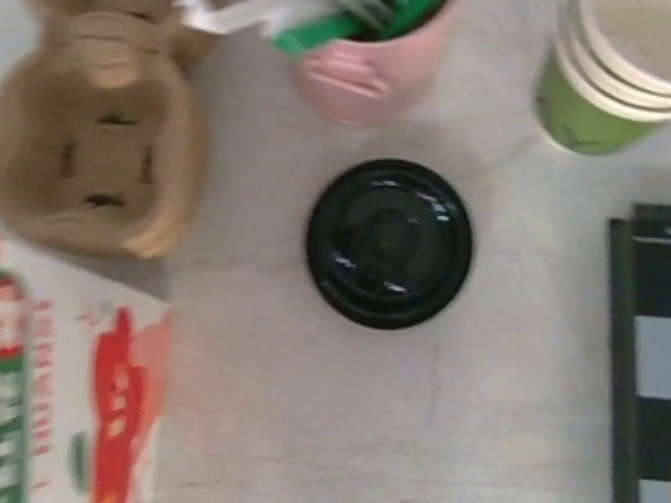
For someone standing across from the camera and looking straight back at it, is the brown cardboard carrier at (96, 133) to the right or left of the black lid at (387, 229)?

Right

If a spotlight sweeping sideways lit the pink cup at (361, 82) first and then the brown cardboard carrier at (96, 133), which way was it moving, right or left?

Left

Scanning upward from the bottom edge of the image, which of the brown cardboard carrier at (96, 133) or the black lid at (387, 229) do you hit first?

The black lid

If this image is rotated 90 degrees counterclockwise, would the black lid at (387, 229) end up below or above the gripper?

Above

